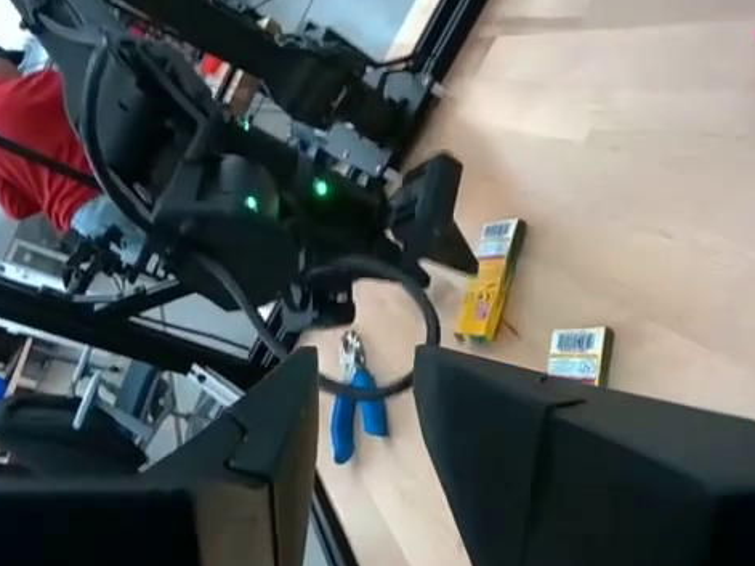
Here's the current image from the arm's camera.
- lateral correction for the yellow box at (502, 241): Right by 13 cm
- remaining stroke from fingertips to the yellow box at (502, 241): 30 cm
